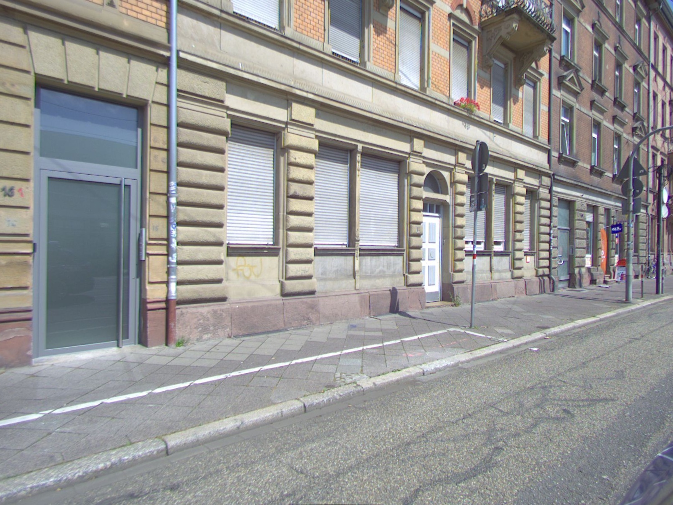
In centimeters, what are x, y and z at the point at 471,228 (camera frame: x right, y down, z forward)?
(383, -65, 1185)

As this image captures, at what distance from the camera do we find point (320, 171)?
8.21 meters

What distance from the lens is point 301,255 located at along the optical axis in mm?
7555

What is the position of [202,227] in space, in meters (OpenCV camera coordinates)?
(-2.05, -0.38, 6.35)

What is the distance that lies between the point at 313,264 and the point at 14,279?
14.6 feet

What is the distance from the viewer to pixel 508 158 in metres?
12.5

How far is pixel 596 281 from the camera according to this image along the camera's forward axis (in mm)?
17893

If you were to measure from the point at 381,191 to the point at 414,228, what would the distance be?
1.13m

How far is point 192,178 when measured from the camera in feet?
20.4

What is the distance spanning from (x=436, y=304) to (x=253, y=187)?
537 cm

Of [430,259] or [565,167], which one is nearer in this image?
[430,259]

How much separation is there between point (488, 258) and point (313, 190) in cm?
670

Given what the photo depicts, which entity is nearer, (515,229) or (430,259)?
(430,259)

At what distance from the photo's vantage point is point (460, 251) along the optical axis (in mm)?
10904

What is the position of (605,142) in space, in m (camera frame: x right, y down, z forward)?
(11.71, -4.61, 18.18)

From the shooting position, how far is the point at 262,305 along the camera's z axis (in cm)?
703

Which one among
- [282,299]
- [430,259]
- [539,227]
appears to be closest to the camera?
[282,299]

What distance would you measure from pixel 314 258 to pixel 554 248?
1057 centimetres

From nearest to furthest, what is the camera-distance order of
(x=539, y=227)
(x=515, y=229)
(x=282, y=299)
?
(x=282, y=299)
(x=515, y=229)
(x=539, y=227)

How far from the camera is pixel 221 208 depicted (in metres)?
6.63

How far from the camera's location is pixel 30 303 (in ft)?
16.4

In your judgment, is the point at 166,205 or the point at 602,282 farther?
the point at 602,282

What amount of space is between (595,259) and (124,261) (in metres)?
18.9
